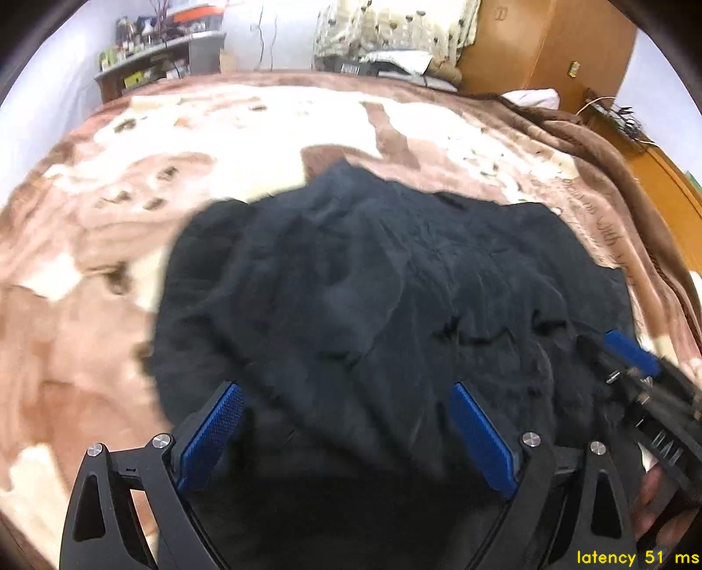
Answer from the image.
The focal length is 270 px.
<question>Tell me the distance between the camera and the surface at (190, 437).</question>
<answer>6.8 centimeters.</answer>
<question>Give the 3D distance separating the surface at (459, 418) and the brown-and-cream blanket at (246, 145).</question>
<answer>43.4 centimeters.</answer>
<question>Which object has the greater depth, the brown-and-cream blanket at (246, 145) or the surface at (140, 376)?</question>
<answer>The brown-and-cream blanket at (246, 145).</answer>
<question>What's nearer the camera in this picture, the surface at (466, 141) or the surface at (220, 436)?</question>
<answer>The surface at (220, 436).</answer>
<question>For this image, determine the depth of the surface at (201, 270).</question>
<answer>15.6 centimeters.</answer>
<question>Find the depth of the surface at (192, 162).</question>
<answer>30.5 centimeters.</answer>
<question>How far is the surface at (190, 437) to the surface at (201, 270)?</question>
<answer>11.9 centimeters.</answer>
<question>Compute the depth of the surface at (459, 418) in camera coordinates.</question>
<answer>9.6 centimeters.</answer>
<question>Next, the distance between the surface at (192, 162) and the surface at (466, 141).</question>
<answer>54.0 centimeters.</answer>
